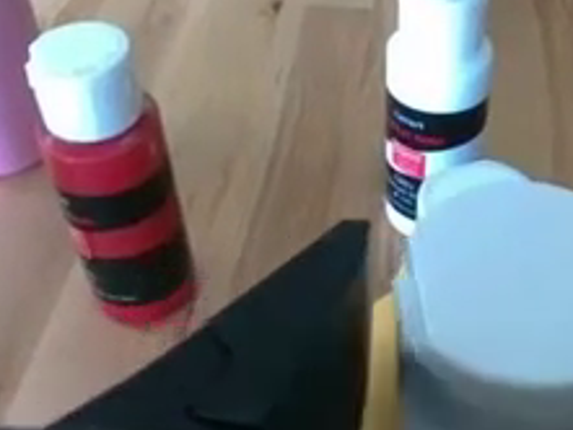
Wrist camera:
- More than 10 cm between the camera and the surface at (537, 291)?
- No.
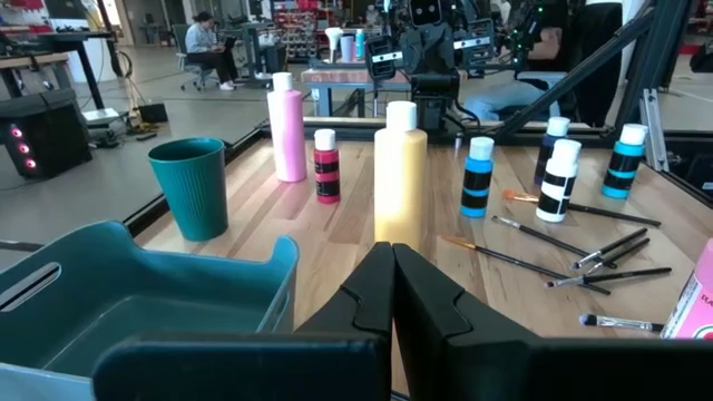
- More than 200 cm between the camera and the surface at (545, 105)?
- No.
